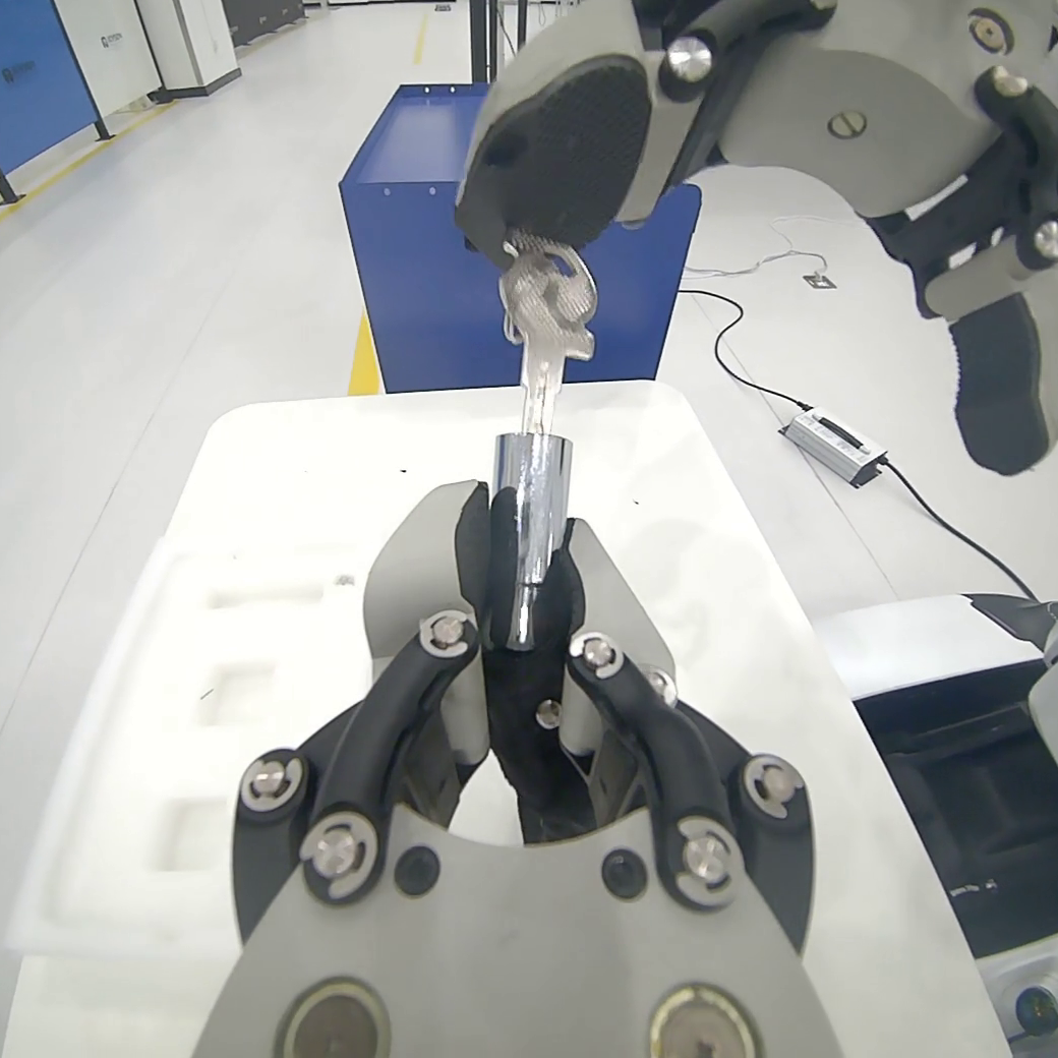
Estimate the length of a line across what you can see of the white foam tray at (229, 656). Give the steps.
Real span ≈ 28.4 cm
Opposite edges: (108, 956), (290, 552)
Span in pixels = √((290 − 108)² + (956 − 552)²) = 443 px
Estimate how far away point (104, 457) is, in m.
1.388
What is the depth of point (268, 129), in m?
3.643
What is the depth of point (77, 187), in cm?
294.2
